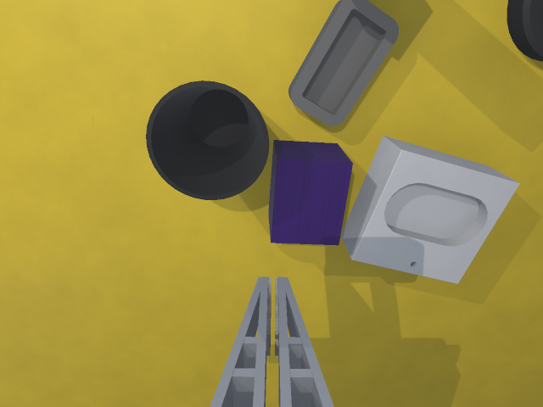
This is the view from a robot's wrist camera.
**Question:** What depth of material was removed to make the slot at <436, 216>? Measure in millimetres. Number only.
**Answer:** 13

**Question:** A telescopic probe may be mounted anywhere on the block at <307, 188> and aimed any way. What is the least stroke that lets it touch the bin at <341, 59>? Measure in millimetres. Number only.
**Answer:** 19

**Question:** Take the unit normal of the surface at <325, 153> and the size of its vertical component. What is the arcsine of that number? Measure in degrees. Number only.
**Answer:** 0

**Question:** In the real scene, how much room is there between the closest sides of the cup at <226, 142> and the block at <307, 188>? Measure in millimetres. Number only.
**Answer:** 14

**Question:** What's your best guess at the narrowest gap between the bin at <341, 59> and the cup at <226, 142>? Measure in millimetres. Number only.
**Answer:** 30

